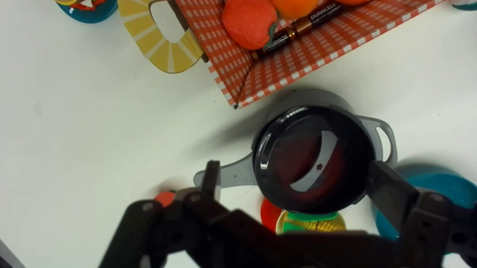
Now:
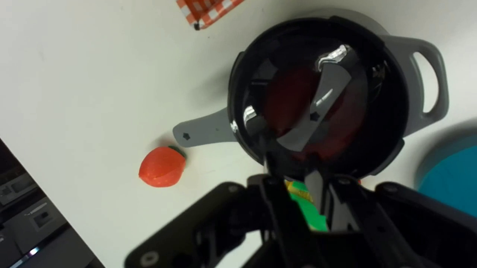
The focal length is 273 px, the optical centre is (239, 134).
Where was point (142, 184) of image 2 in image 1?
hidden
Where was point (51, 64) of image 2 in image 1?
[48, 119]
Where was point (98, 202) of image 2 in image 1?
[79, 252]
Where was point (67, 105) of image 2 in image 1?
[59, 157]
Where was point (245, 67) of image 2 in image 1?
[269, 133]
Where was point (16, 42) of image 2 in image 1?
[8, 98]
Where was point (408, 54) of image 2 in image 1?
[373, 127]
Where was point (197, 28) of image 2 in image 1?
[236, 108]
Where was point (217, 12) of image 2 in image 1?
[252, 98]
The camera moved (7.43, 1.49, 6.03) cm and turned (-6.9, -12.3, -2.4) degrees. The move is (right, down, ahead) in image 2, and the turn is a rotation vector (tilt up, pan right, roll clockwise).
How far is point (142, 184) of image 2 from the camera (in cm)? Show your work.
Same point in image 1: hidden, so can't triangulate
Depth ≈ 41.2 cm
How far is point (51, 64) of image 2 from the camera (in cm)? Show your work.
Same point in image 1: (48, 119)
Lens distortion: small
With the camera's turn undone = (48, 119) rotated by (6.9, 12.3, 2.4) degrees = (124, 83)
Disparity in x = 124 - 51 = 73 px
Pixels from centre = 124 - 239 = -115 px
Depth = (focal length · move right - pixels from centre · move ahead) / disparity = (273 · 7.43 - (-115) · 6.03) / 73 = (2028.39 - (-693.45)) / 73 = 2721.84 / 73 = 37.3 cm
